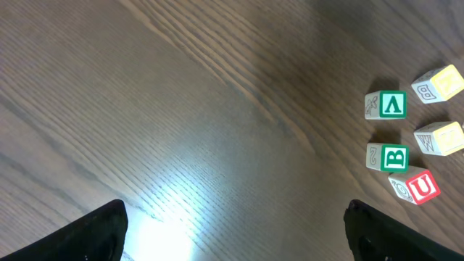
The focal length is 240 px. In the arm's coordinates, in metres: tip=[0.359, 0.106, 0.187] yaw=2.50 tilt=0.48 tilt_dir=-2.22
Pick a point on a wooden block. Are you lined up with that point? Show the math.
Wooden block: pixel (416, 188)
Spot straight below the gripper: (232, 162)
Gap right in the picture ≈ 0.204 m
Gap up in the picture ≈ -0.024 m
Picture right, in the arm's axes = (cos(yaw), sin(yaw)) = (cos(2.50), sin(2.50)) = (-0.801, 0.598)
Picture up, in the arm's axes = (-sin(yaw), cos(yaw)) = (-0.598, -0.801)
Move = gap right × picture right + gap up × picture up = 0.204 × (-0.801, 0.598) + (-0.024) × (-0.598, -0.801) = (-0.149, 0.141) m
Goal = tip + move = (0.359, 0.106) + (-0.149, 0.141) = (0.210, 0.247) m
Length of the move = √((-0.149)² + 0.141²) = 0.205 m
Lined up (within 0.02 m)? 0.205 ≥ 0.02, so no
